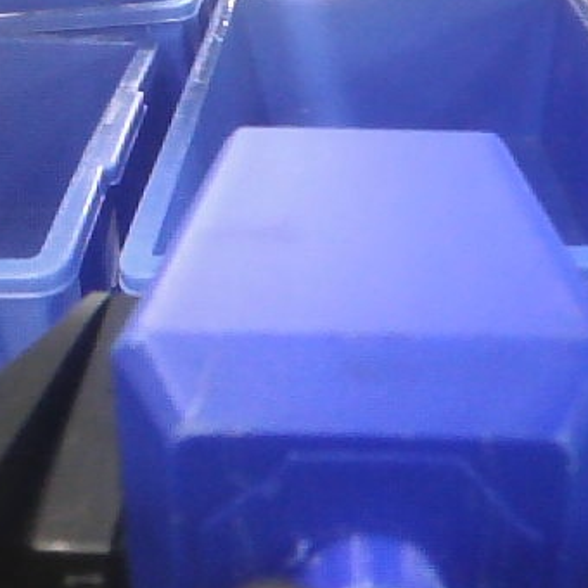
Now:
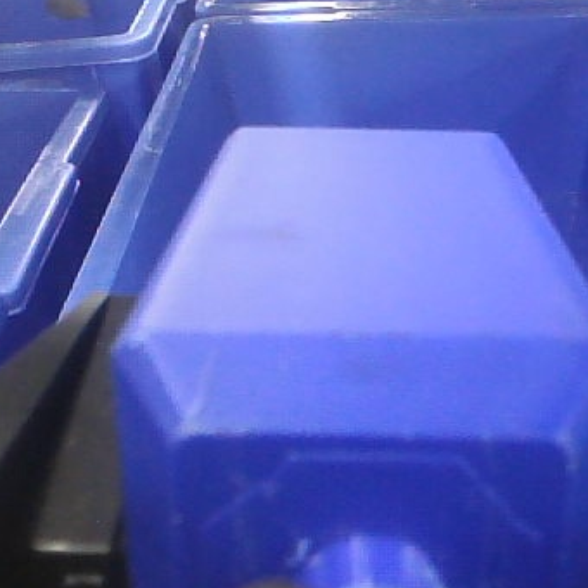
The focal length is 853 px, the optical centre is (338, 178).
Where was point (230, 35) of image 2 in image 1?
[253, 5]
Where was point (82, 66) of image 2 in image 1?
[138, 24]
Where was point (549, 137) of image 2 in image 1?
[513, 91]
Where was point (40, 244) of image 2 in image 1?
[123, 143]
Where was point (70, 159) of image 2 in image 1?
[139, 89]
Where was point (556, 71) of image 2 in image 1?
[518, 35]
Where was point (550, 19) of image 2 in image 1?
out of view
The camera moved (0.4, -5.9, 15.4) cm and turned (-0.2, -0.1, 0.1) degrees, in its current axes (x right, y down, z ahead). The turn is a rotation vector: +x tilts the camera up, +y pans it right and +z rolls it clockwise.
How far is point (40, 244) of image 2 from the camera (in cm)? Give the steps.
Match in image 1: (123, 143)
Lens distortion: small
Without the rotation = (123, 143) rotated by (0.2, 0.1, -0.1) degrees = (124, 140)
Parallax in y = 140 - 244 = -104 px
Pixels from centre = 140 - 178 = -38 px
Depth = (focal length * move down - pixels from centre * move ahead) / parallax = (853 * (-5.9) - (-38) * 15.4) / (-104) = (-5032.7 - (-585.2)) / (-104) = -4447.5 / (-104) = 42.8 cm
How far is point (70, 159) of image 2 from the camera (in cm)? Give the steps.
Match in image 1: (139, 89)
Lens distortion: small
Without the rotation = (139, 89) rotated by (0.2, 0.1, -0.1) degrees = (140, 86)
Parallax in y = 86 - 159 = -73 px
Pixels from centre = 86 - 178 = -92 px
Depth = (focal length * move down - pixels from centre * move ahead) / parallax = (853 * (-5.9) - (-92) * 15.4) / (-73) = (-5032.7 - (-1416.8)) / (-73) = -3615.9 / (-73) = 49.5 cm
